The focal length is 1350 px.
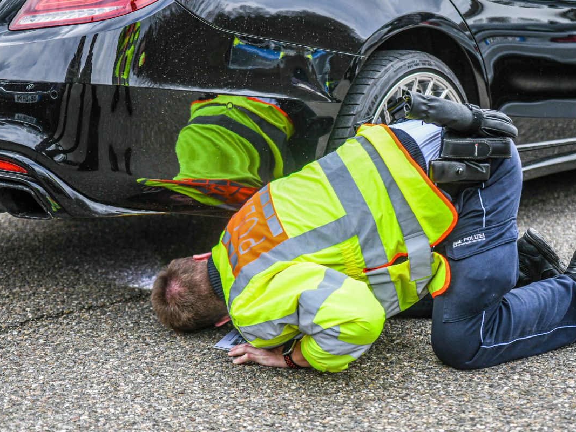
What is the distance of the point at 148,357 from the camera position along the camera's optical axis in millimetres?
4670

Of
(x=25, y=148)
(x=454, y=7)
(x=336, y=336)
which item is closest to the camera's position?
(x=336, y=336)

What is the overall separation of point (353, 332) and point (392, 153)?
589 millimetres

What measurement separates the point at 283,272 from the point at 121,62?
3.46 ft

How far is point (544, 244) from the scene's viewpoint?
5.25 m

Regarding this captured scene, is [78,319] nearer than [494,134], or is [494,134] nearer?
[494,134]

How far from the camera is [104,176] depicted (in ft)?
15.9

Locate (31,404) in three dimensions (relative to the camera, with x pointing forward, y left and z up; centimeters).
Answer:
(402, 77, -56)

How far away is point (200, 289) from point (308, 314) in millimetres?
757

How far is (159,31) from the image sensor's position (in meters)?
4.63

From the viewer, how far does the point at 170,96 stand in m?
4.72

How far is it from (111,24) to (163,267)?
202 cm

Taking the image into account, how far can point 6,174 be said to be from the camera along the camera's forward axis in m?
4.88

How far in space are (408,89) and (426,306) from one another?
102 cm

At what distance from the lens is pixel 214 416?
387cm

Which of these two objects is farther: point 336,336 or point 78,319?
point 78,319

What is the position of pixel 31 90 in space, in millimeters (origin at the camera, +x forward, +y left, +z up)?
(4692, 894, 435)

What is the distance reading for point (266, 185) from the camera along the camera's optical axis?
468cm

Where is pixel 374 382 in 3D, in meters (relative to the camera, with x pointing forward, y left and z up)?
(4.24, -0.27, -0.52)

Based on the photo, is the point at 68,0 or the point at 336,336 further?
the point at 68,0

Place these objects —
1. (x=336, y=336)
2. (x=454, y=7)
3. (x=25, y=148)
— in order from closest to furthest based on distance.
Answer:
(x=336, y=336), (x=25, y=148), (x=454, y=7)

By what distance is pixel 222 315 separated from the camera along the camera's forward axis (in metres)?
4.86

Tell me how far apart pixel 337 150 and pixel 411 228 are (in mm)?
470
